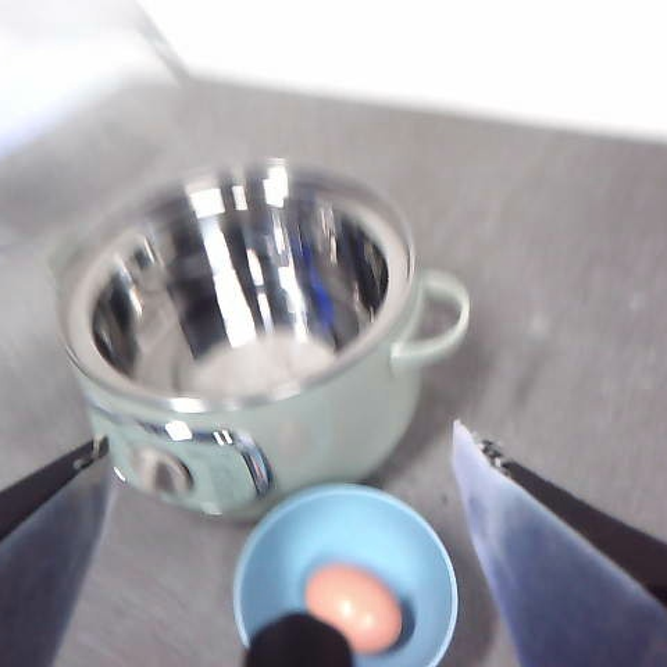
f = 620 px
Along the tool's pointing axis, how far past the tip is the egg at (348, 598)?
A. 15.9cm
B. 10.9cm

A. 15.9cm

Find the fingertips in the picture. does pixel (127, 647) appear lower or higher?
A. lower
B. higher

A. lower

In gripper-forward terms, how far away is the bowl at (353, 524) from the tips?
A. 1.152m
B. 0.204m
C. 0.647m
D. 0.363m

B. 0.204m

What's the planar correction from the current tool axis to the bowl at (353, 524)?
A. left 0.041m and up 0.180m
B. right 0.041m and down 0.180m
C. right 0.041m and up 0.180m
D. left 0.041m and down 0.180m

B. right 0.041m and down 0.180m

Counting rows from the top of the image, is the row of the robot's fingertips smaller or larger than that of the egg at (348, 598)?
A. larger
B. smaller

B. smaller

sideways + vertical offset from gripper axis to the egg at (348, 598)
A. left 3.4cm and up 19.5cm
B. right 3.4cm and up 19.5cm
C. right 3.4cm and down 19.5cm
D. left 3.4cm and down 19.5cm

C. right 3.4cm and down 19.5cm

